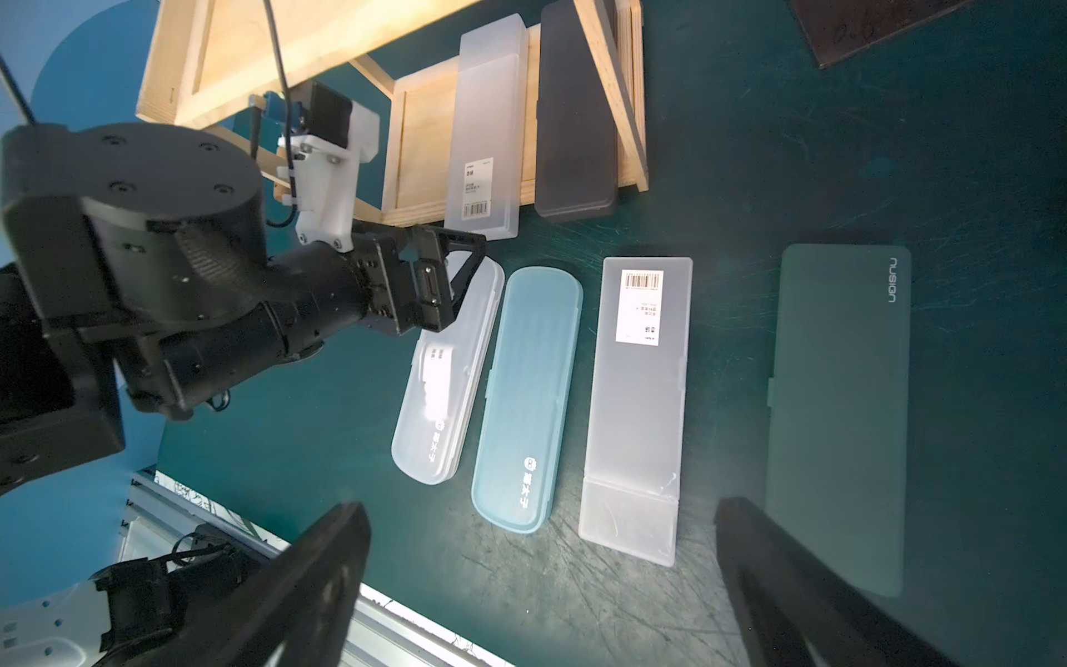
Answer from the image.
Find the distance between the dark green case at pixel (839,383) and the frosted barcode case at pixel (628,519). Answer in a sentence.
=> Measured in 3D, the distance from the dark green case at pixel (839,383) to the frosted barcode case at pixel (628,519) is 16.7 cm.
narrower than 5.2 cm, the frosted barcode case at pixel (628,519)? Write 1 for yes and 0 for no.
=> 0
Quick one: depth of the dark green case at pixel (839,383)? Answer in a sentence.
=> The camera is separated from the dark green case at pixel (839,383) by 24.4 cm.
